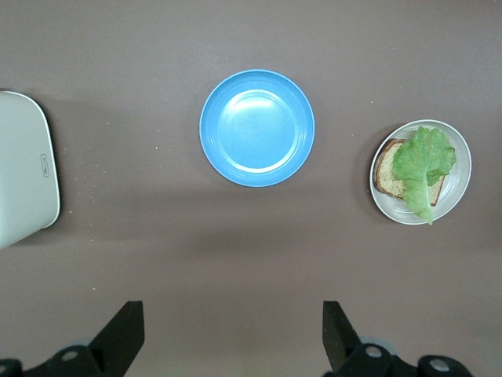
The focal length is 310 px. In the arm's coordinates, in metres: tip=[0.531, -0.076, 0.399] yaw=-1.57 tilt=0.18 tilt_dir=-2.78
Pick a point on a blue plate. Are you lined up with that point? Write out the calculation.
Blue plate: at (256, 117)
Where the gripper would land: (234, 172)
Gap right in the image ≈ 0.043 m
Gap up in the image ≈ 0.095 m
Image right, in the arm's axes = (cos(yaw), sin(yaw)) = (cos(-1.57), sin(-1.57)) = (0.001, -1.000)
Image up, in the arm's axes = (-sin(yaw), cos(yaw)) = (1.000, 0.001)
Move = gap right × image right + gap up × image up = 0.043 × (0.001, -1.000) + 0.095 × (1.000, 0.001) = (0.095, -0.043) m
Target = tip + move = (0.531, -0.076) + (0.095, -0.043) = (0.626, -0.119) m
Length of the move = √(0.095² + (-0.043)²) = 0.104 m
Lined up (within 0.02 m)? 0.104 ≥ 0.02, so no
